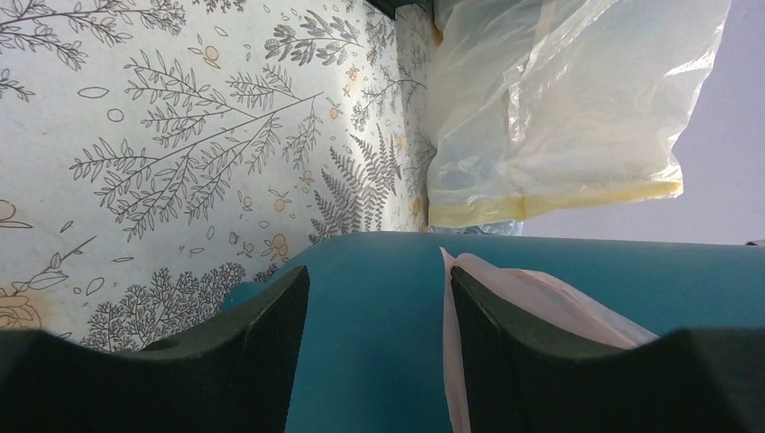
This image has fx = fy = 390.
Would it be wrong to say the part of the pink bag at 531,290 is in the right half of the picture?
no

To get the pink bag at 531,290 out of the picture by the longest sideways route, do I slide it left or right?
left

